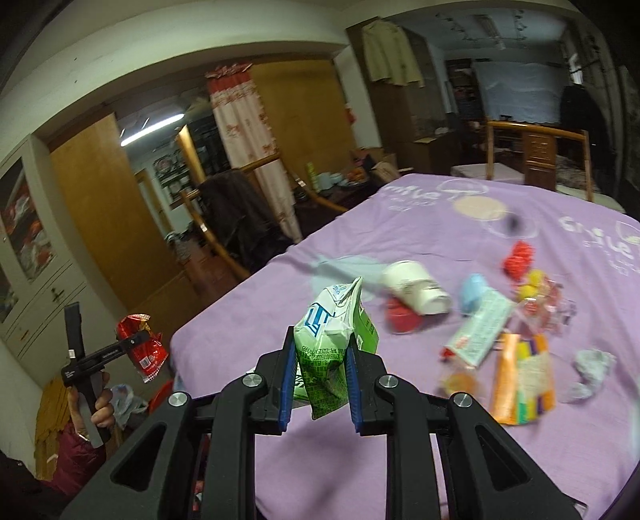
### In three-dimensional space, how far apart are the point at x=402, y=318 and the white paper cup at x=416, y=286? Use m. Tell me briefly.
About 0.05 m apart.

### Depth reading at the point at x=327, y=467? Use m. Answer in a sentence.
It's roughly 0.20 m from the lens.

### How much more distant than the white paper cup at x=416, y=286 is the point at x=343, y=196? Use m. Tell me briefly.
Around 1.59 m deeper.

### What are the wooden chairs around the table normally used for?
They are normally used for sitting on.

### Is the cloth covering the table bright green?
No, the cloth covering the table is light purple.

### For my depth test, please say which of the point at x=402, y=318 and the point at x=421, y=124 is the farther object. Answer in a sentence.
The point at x=421, y=124 is further away.

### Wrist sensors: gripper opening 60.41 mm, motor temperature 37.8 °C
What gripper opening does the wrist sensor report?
The reported gripper opening is 60.41 mm.

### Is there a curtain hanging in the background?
Yes, a patterned curtain with red trim hangs in the background.

